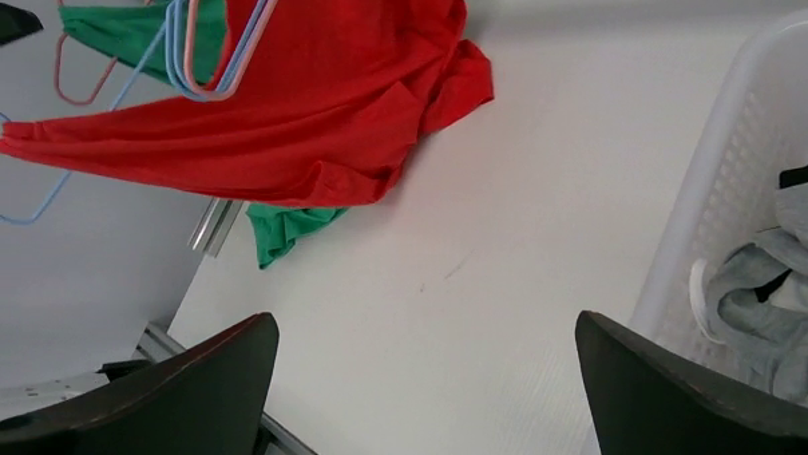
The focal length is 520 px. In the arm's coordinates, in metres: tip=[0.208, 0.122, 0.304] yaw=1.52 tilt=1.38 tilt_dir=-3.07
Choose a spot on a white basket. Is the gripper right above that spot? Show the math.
White basket: at (783, 113)
Spot straight below the gripper: (665, 439)
Gap right in the image ≈ 0.124 m
Gap up in the image ≈ 0.183 m
Image right, in the arm's axes = (cos(yaw), sin(yaw)) = (cos(1.52), sin(1.52)) = (0.051, 0.999)
Image up, in the arm's axes = (-sin(yaw), cos(yaw)) = (-0.999, 0.051)
Move = gap right × image right + gap up × image up = 0.124 × (0.051, 0.999) + 0.183 × (-0.999, 0.051) = (-0.176, 0.133) m
Goal = tip + move = (0.208, 0.122) + (-0.176, 0.133) = (0.032, 0.255) m
Distance to move = √((-0.176)² + 0.133²) = 0.221 m
Lined up (within 0.02 m)? 0.221 ≥ 0.02, so no
